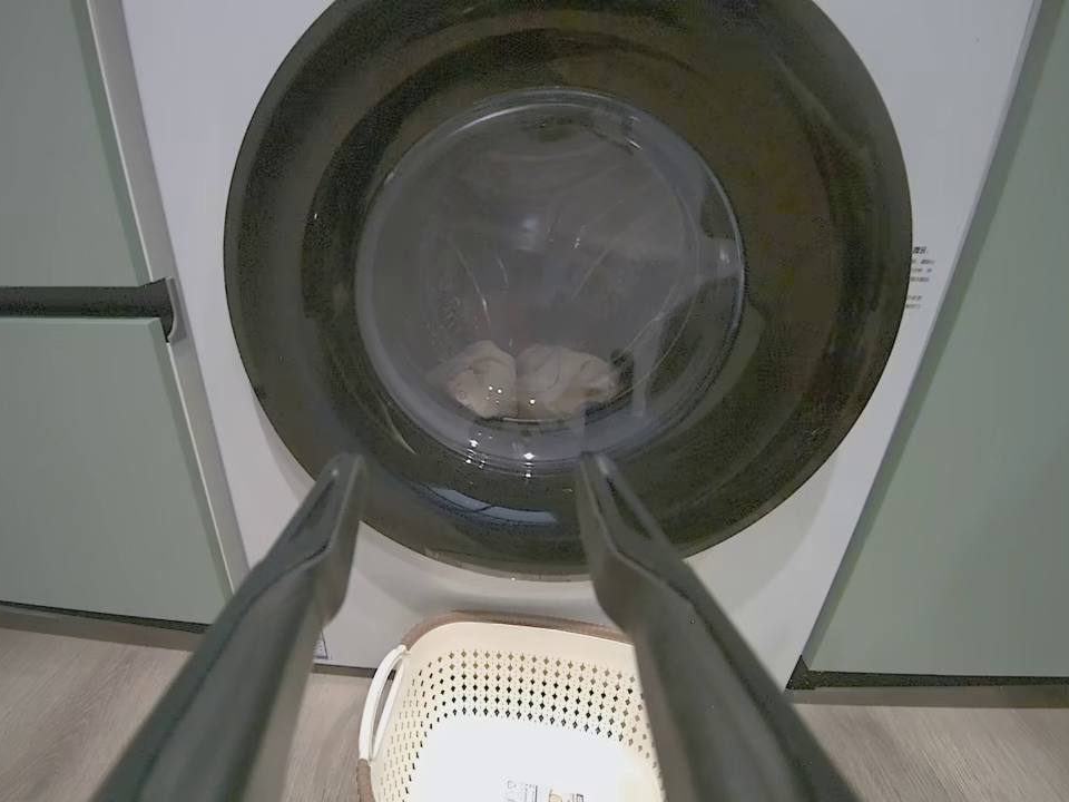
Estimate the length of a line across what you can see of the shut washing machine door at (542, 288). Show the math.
Real size ≈ 45.2 cm
Endpoints: (227, 288), (905, 288)
Size in the image = 905 - 227 = 678 px
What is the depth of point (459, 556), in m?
0.489
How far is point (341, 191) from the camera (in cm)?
38.2
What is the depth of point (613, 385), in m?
0.452
